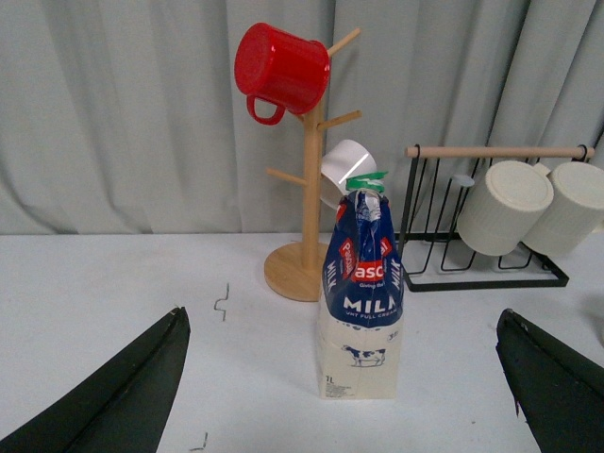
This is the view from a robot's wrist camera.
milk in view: Yes.
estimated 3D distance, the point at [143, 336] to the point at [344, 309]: 22.1 centimetres.
